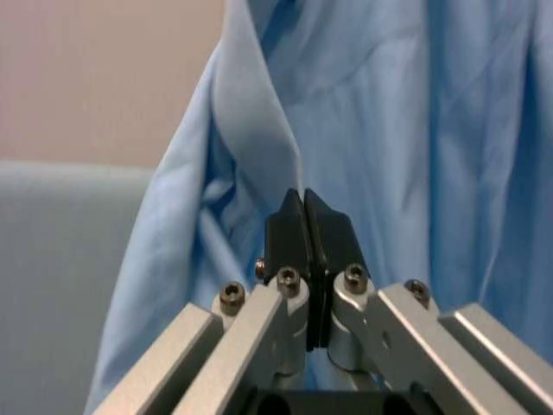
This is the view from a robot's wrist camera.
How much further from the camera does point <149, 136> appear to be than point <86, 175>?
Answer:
4.1 inches.
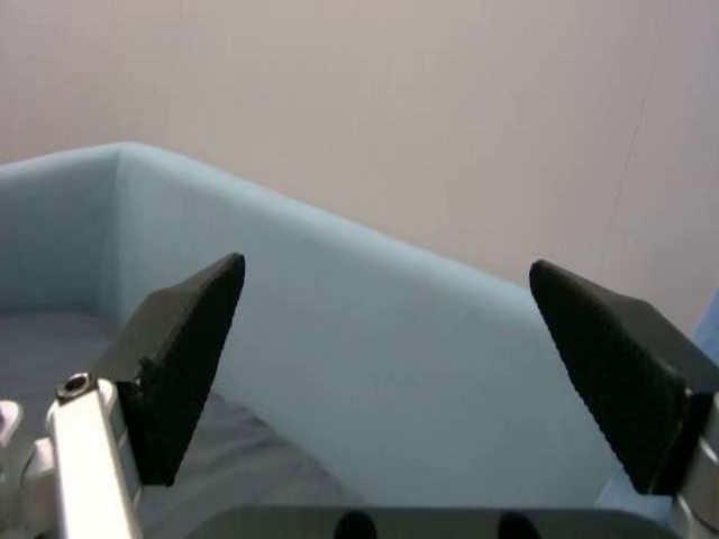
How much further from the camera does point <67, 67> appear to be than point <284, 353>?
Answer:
16.0 inches.
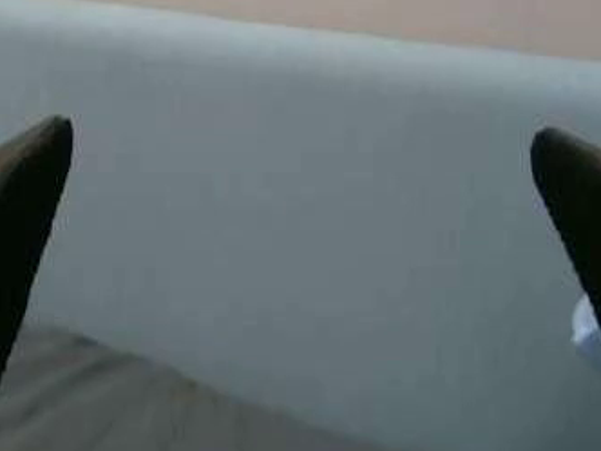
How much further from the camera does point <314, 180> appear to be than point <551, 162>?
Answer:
12.8 inches.
